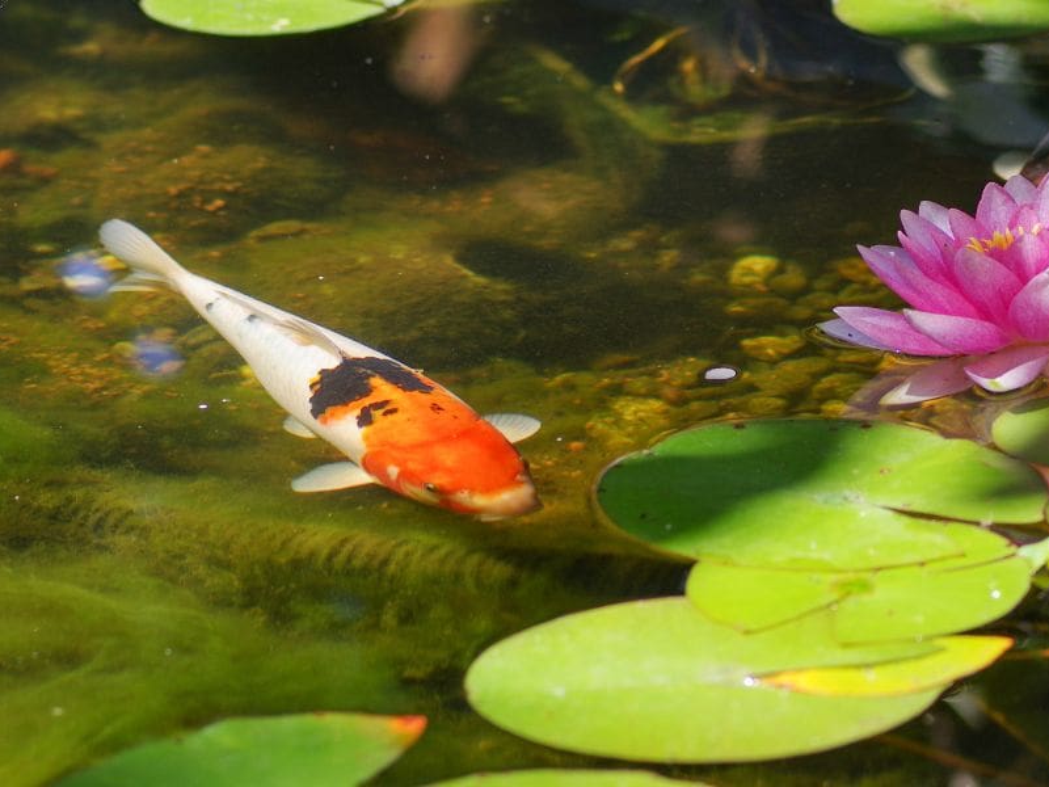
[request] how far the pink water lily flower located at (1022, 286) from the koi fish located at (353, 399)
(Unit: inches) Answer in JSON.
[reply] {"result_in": 9.1}
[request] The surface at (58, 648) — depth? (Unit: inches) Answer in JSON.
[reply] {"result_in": 25.2}
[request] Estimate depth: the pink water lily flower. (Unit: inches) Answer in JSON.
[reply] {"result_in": 28.0}
